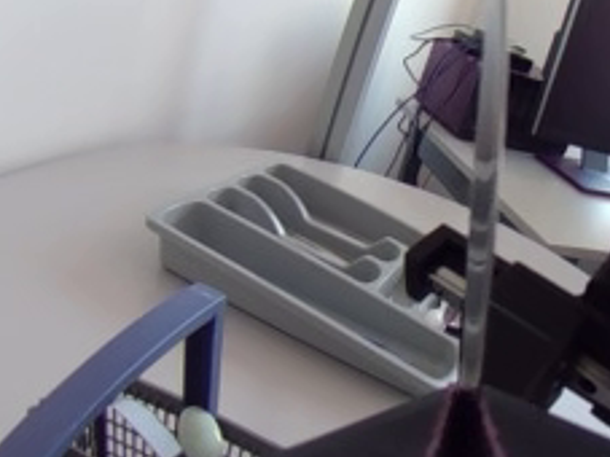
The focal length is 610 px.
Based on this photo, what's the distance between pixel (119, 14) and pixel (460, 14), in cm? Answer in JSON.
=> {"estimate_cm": 154.4}
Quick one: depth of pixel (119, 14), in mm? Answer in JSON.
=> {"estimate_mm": 834}
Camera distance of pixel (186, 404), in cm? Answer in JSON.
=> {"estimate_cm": 32.1}
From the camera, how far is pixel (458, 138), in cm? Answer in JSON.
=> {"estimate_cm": 142.7}
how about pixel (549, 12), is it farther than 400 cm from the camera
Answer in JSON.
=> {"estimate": false}
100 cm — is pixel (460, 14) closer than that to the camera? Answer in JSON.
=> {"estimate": false}
